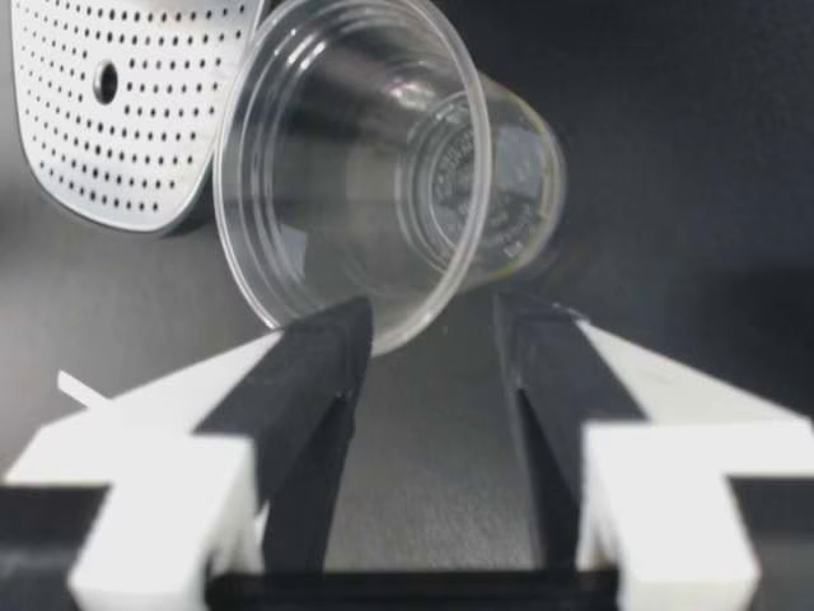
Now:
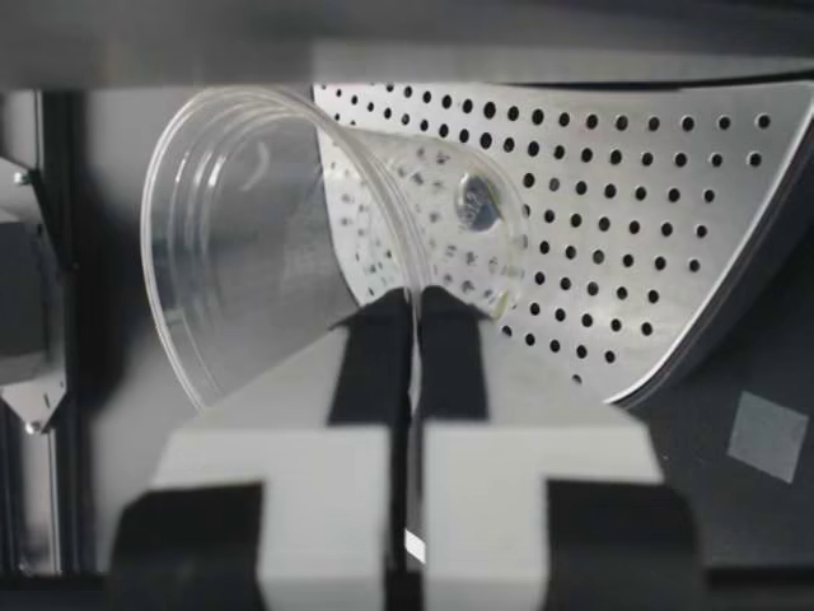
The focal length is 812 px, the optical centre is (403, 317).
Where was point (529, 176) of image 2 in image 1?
[136, 63]
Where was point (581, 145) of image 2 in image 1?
[159, 36]
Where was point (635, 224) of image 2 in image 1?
[187, 89]
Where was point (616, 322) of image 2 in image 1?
[177, 161]
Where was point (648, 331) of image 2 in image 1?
[193, 165]
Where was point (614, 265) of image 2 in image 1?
[174, 118]
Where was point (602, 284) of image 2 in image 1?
[168, 133]
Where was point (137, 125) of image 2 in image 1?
out of view
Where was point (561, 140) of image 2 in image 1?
[149, 33]
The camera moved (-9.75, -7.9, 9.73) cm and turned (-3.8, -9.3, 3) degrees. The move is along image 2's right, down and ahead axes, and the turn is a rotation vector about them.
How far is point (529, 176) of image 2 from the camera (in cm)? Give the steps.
In image 1: (136, 63)
Lens distortion: small
Corrected for the turn = (136, 63) rotated by (3.8, 9.3, -3) degrees = (258, 25)
Disparity in x = 258 - 529 = -271 px
Pixels from centre = 258 - 403 = -145 px
Depth = (focal length × move right - pixels from centre × move ahead) / disparity = (812 × (-9.75) - (-145) × 9.73) / (-271) = (-7917 - (-1410.85)) / (-271) = -6506.15 / (-271) = 24.0 cm
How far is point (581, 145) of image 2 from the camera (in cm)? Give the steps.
In image 1: (159, 36)
Lens distortion: small
Corrected for the turn = (159, 36) rotated by (3.8, 9.3, -3) degrees = (278, -5)
Disparity in x = 278 - 581 = -303 px
Pixels from centre = 278 - 403 = -125 px
Depth = (focal length × move right - pixels from centre × move ahead) / disparity = (812 × (-9.75) - (-125) × 9.73) / (-303) = (-7917 - (-1216.25)) / (-303) = -6700.75 / (-303) = 22.1 cm
